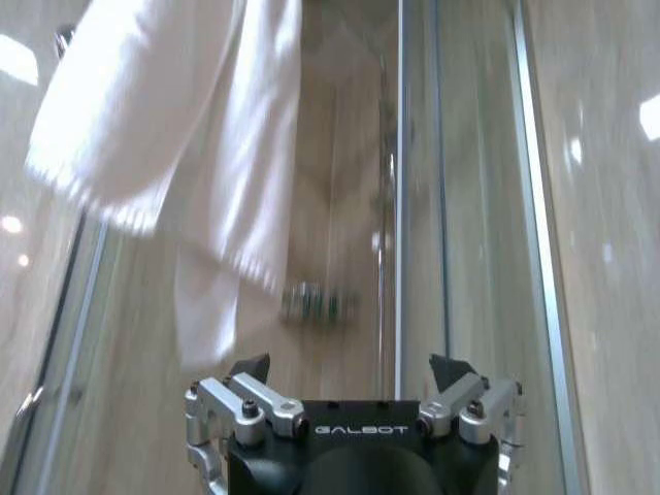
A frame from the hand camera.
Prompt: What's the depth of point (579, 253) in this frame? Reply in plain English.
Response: Approximately 609 millimetres.

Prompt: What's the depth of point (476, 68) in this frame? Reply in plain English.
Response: Approximately 625 millimetres.

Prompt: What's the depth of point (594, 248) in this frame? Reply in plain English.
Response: Approximately 599 millimetres.

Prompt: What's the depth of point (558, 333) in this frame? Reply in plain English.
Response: Approximately 582 millimetres.

